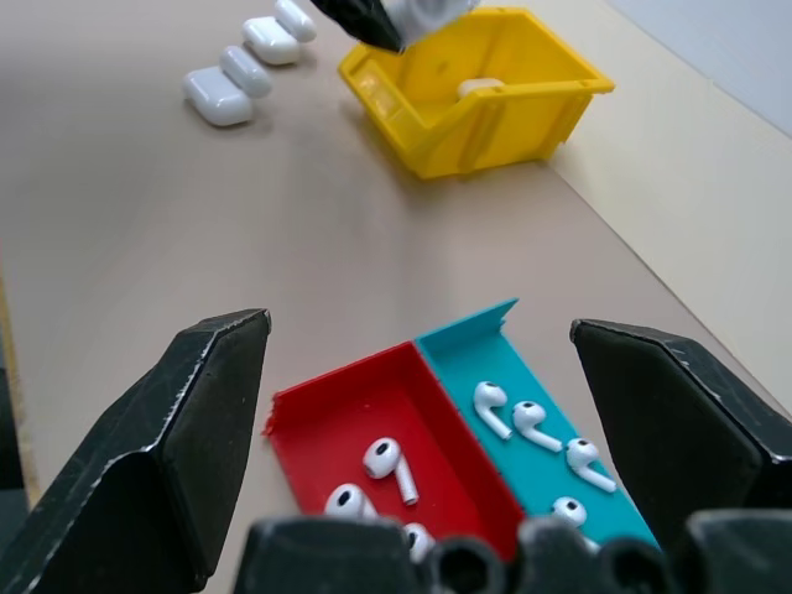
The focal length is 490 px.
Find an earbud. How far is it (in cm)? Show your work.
Pixel: (488, 395)
Edge pixels: (487, 382), (494, 431)
Apparent size = sqrt((494 - 487)^2 + (431 - 382)^2) = 49 px
Physical size ≈ 2.5 cm
Distance from the camera = focal length * physical size / apparent size = 490 * 2.5 / 49 = 25.0 cm
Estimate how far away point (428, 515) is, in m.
0.213
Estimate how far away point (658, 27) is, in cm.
64.5
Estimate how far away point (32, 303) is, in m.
0.233
